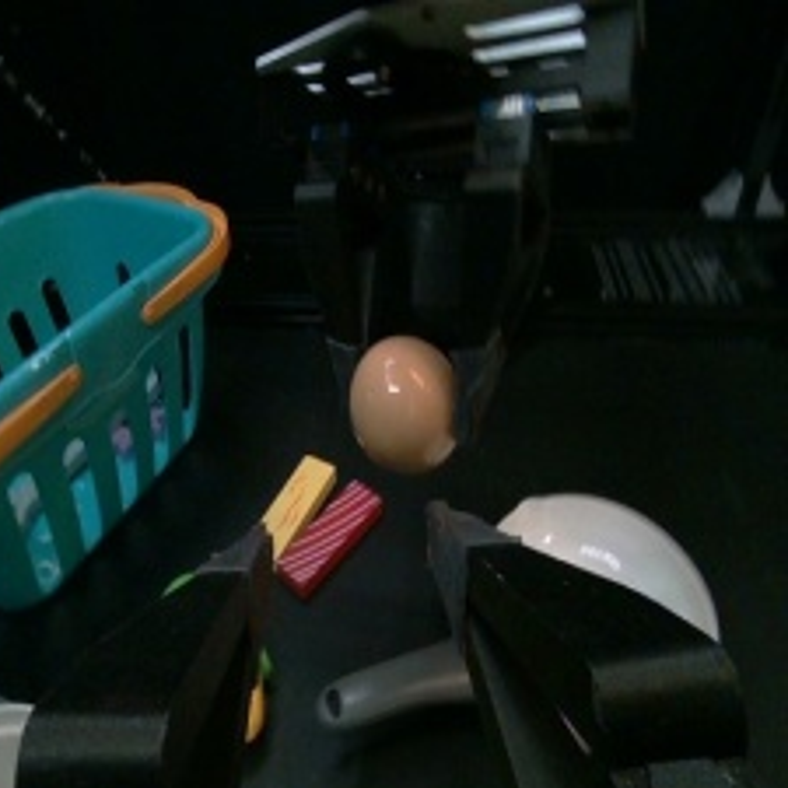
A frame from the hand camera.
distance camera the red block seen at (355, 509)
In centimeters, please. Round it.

approx. 37 cm

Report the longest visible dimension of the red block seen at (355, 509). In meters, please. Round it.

approx. 0.08 m

